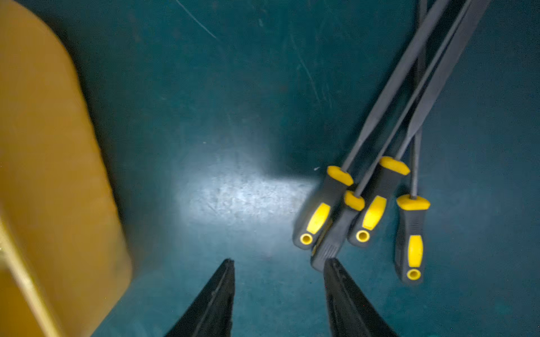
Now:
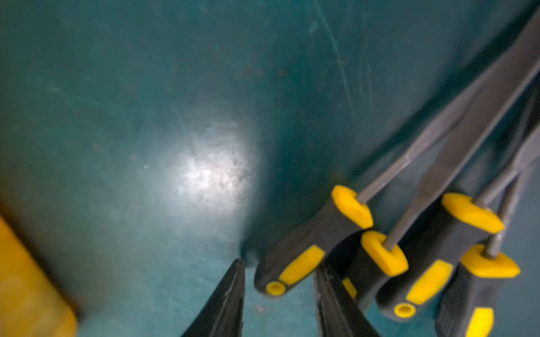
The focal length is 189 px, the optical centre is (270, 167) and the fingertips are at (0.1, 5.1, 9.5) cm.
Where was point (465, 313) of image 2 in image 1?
[405, 242]
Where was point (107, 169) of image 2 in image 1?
[180, 144]
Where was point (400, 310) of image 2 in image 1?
[360, 236]
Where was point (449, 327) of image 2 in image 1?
[398, 256]
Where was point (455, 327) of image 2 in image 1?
[402, 255]
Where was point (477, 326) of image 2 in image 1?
[415, 252]
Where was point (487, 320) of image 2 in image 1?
[420, 247]
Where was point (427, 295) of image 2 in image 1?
[375, 222]
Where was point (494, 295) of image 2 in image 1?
[419, 226]
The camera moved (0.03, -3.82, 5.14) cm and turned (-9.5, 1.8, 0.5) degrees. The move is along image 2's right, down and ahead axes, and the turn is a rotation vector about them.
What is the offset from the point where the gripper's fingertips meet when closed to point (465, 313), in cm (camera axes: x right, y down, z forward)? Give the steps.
In image 1: (405, 242)
Lens distortion: small
Corrected for the turn = (405, 242) rotated by (9.5, -1.8, -0.5) degrees = (391, 205)
Disparity in y = 205 - 313 = -108 px
Pixels from centre = 205 - 167 = 38 px
Depth = (focal length * move down - pixels from centre * move ahead) / disparity = (189 * (-3.82) - 38 * 5.14) / (-108) = (-721.98 - 195.32) / (-108) = -917.3 / (-108) = 8.5 cm
Right of the camera ≈ 8.8 cm
Down from the camera ≈ 6.2 cm
Offset = (right, down, depth) - fingertips = (8.8, 6.2, 8.5) - (0.1, 5.1, 9.5) = (8.7, 1.1, -1.0) cm
Would the fingertips close on that exact spot? no
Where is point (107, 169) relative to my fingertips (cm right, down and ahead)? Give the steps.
In image 1: (180, 144)
Lens distortion: small
Corrected for the turn = (180, 144) rotated by (9.5, -1.8, -0.5) degrees = (169, 111)
Disparity in x = 169 - 107 = 62 px
Pixels from centre = 169 - 270 = -101 px
Depth = (focal length * move right - pixels from centre * move ahead) / disparity = (189 * 0.03 - (-101) * 5.14) / 62 = (5.67 - (-519.14)) / 62 = 524.81 / 62 = 8.5 cm
Right of the camera = (x - centre x) * depth / focal length = (107 - 270) * 8.5 / 189 = -7.3 cm
Down from the camera = (y - centre y) * depth / focal length = (169 - 167) * 8.5 / 189 = 0.1 cm
Offset = (right, down, depth) - fingertips = (-7.3, 0.1, 8.5) - (0.1, 5.1, 9.5) = (-7.4, -5.0, -1.0) cm
Would the fingertips close on that exact spot? no
